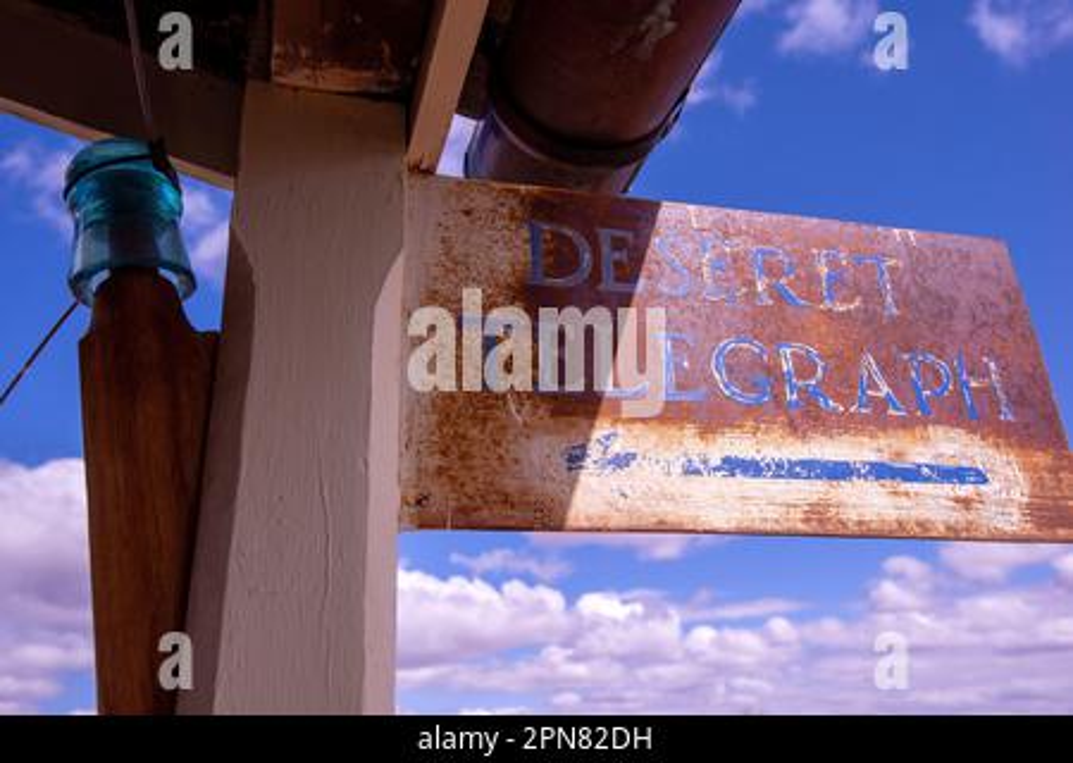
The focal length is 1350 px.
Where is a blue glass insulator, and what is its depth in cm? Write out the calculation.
Location: (125, 218)
Endpoints: (101, 141), (182, 296)
Span in the image = √((182 - 101)² + (296 - 141)²) = 175 px
Physical span ≈ 10.8 cm
Distance from the camera = focal length × physical span / span in the image = 1350 × 10.8 / 175 = 83.3 cm
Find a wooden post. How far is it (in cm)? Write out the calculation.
Location: (304, 418)
Endpoints: (284, 709), (323, 98)
Span in the image = √((323 - 284)² + (709 - 98)²) = 612 px
Physical span ≈ 35.3 cm
Distance from the camera = focal length × physical span / span in the image = 1350 × 35.3 / 612 = 77.9 cm
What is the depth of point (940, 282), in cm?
98.8
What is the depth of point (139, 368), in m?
0.79
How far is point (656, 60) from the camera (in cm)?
90.6
